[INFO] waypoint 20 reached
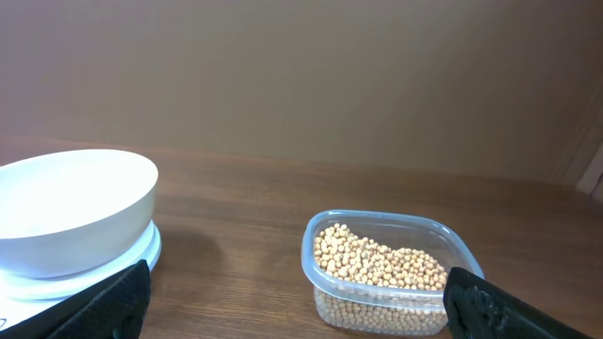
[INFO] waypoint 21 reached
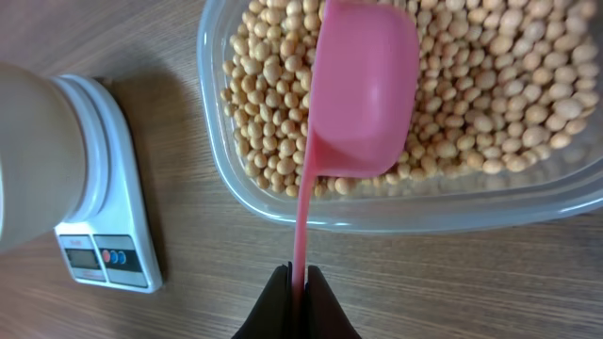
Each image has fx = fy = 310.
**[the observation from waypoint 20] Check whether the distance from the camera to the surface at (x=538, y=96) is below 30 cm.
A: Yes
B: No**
B

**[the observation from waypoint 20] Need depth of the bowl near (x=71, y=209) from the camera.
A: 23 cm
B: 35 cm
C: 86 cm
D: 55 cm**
B

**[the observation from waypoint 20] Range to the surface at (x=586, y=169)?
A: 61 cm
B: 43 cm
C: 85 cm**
A

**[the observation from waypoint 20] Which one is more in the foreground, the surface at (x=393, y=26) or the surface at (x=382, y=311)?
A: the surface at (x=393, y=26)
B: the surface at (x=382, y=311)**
B

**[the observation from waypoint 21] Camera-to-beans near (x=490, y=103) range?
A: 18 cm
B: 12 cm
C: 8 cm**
B

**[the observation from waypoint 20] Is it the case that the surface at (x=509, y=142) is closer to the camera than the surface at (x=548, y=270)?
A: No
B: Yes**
A

